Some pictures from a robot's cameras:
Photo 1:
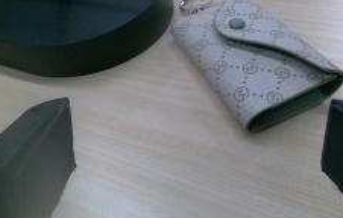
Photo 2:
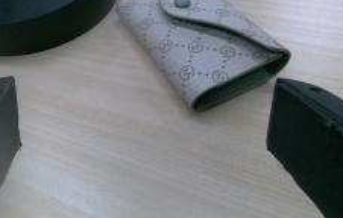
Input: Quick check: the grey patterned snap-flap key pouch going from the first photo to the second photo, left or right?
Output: left
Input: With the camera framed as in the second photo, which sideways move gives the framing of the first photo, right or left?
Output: left
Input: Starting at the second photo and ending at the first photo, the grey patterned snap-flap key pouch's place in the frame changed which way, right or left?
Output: right
